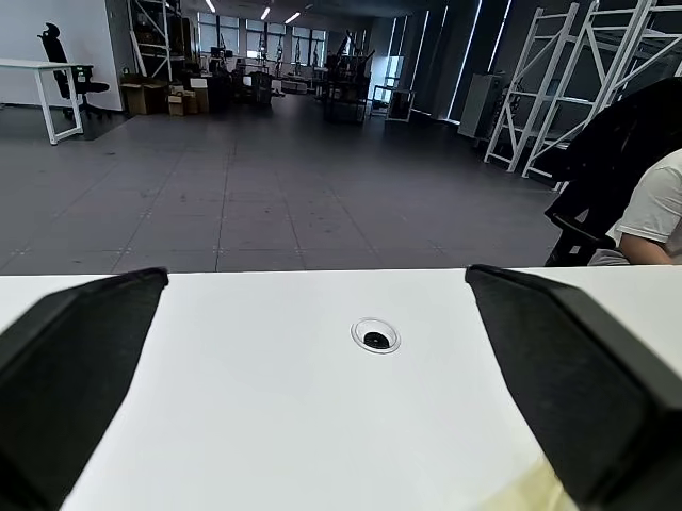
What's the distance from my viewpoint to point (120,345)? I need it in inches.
3.1 inches from the camera.
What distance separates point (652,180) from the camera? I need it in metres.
Roughly 0.921 metres.
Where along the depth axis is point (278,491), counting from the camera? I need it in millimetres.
Approximately 245 millimetres.
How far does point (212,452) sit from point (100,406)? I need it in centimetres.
Close to 23.2 centimetres.
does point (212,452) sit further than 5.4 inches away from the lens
yes
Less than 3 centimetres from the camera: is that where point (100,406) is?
no
